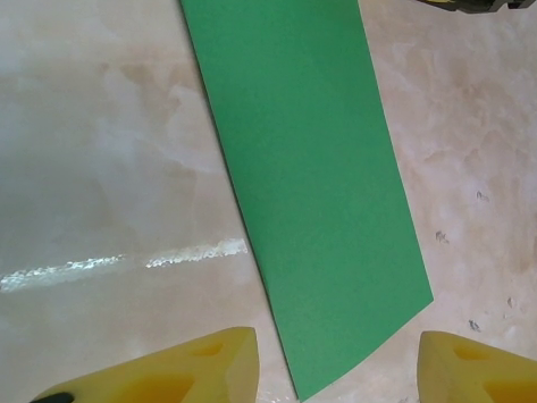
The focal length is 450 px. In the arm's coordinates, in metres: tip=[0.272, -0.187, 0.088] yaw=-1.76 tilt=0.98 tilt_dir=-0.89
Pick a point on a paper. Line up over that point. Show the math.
Paper: pixel (310, 173)
Going straight down, the gripper lands at: (181, 329)
Offset right in the picture: about 0.050 m
Offset up in the picture: about 0.062 m
Picture right, in the arm's axes = (cos(yaw), sin(yaw)) = (cos(-1.76), sin(-1.76)) = (-0.188, -0.982)
Picture up, in the arm's axes = (-sin(yaw), cos(yaw)) = (0.982, -0.188)
Move = offset right * picture right + offset up * picture up = 0.050 * (-0.188, -0.982) + 0.062 * (0.982, -0.188) = (0.051, -0.061) m
Goal = tip + move = (0.272, -0.187) + (0.051, -0.061) = (0.323, -0.248) m
Distance to move = sqrt(0.051^2 + (-0.061)^2) = 0.080 m
Lined up before the move (within 0.02 m)? 0.080 >= 0.02, so no
